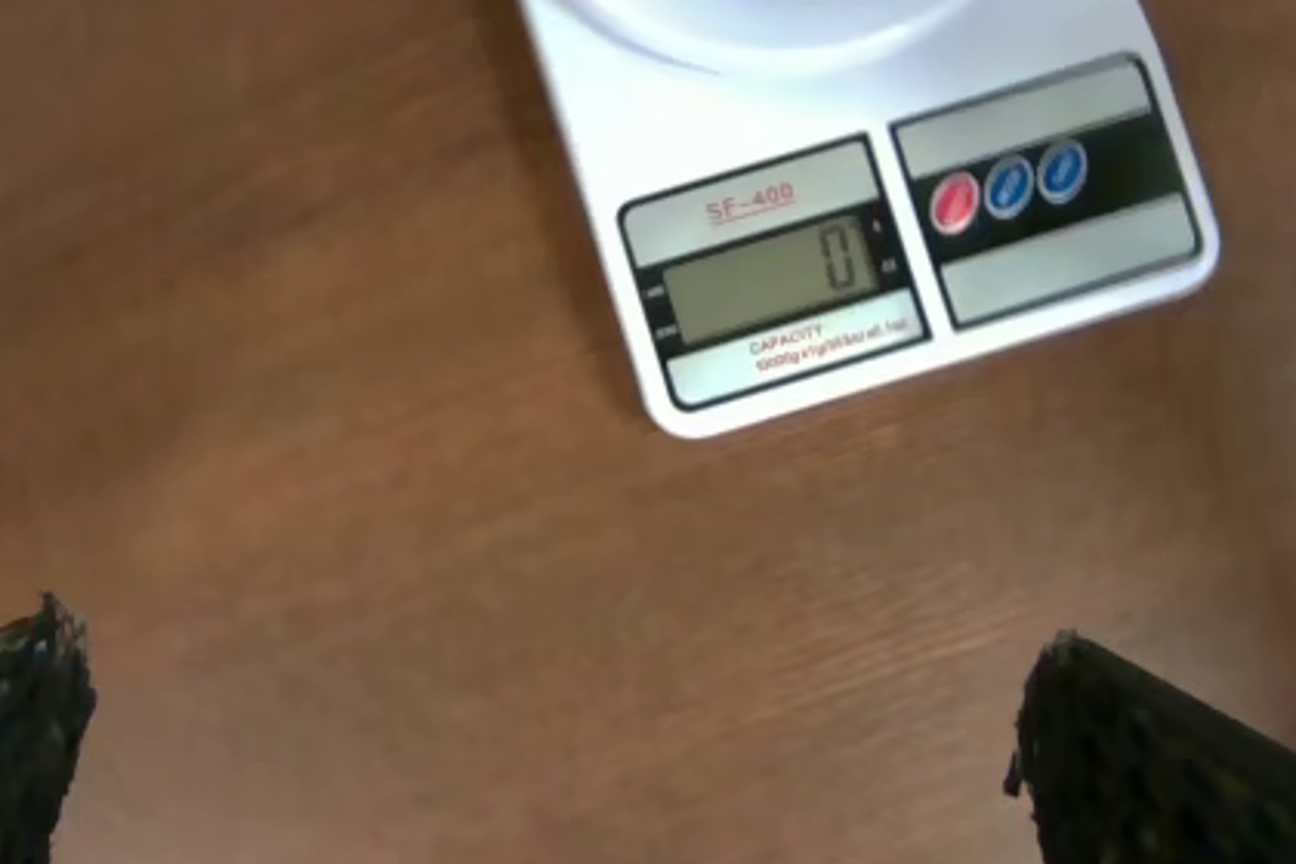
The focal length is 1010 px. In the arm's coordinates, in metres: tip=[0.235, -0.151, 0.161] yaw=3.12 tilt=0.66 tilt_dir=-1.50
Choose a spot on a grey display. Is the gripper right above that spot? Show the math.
Grey display: pixel (745, 285)
Spot straight below the gripper: (614, 592)
Gap right in the picture: about 0.033 m
Gap up in the picture: about 0.078 m
Picture right, in the arm's axes = (cos(yaw), sin(yaw)) = (cos(3.12), sin(3.12)) = (-1.000, 0.022)
Picture up, in the arm's axes = (-sin(yaw), cos(yaw)) = (-0.022, -1.000)
Move = gap right * picture right + gap up * picture up = 0.033 * (-1.000, 0.022) + 0.078 * (-0.022, -1.000) = (-0.035, -0.077) m
New position = tip + move = (0.235, -0.151) + (-0.035, -0.077) = (0.200, -0.228) m
Length of the move = sqrt((-0.035)^2 + (-0.077)^2) = 0.085 m
Lined up (within 0.02 m)? 0.085 >= 0.02, so no
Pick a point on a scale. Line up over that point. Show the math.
Scale: pixel (884, 162)
Spot straight below the gripper: (614, 592)
Gap right in the picture: about 0.069 m
Gap up in the picture: about 0.110 m
Picture right, in the arm's axes = (cos(yaw), sin(yaw)) = (cos(3.12), sin(3.12)) = (-1.000, 0.022)
Picture up, in the arm's axes = (-sin(yaw), cos(yaw)) = (-0.022, -1.000)
Move = gap right * picture right + gap up * picture up = 0.069 * (-1.000, 0.022) + 0.110 * (-0.022, -1.000) = (-0.071, -0.108) m
New position = tip + move = (0.235, -0.151) + (-0.071, -0.108) = (0.164, -0.259) m
Length of the move = sqrt((-0.071)^2 + (-0.108)^2) = 0.129 m
Lined up already (within 0.02 m)? 0.129 >= 0.02, so no
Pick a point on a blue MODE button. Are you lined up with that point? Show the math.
Blue MODE button: pixel (1059, 171)
Spot straight below the gripper: (614, 592)
Gap right in the picture: about 0.114 m
Gap up in the picture: about 0.106 m
Picture right, in the arm's axes = (cos(yaw), sin(yaw)) = (cos(3.12), sin(3.12)) = (-1.000, 0.022)
Picture up, in the arm's axes = (-sin(yaw), cos(yaw)) = (-0.022, -1.000)
Move = gap right * picture right + gap up * picture up = 0.114 * (-1.000, 0.022) + 0.106 * (-0.022, -1.000) = (-0.116, -0.103) m
New position = tip + move = (0.235, -0.151) + (-0.116, -0.103) = (0.119, -0.254) m
Length of the move = sqrt((-0.116)^2 + (-0.103)^2) = 0.155 m
Lined up (within 0.02 m)? 0.155 >= 0.02, so no
